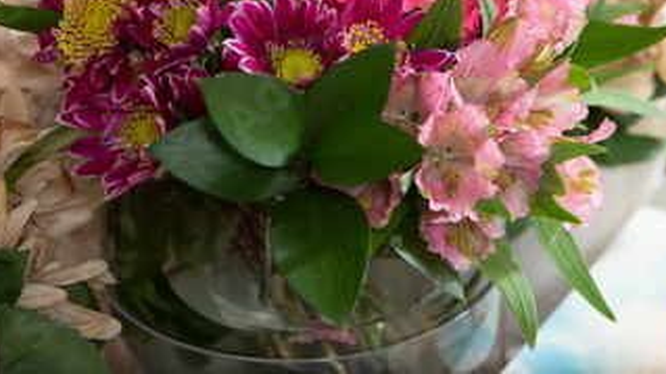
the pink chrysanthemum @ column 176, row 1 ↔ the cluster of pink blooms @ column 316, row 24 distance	2.5 inches
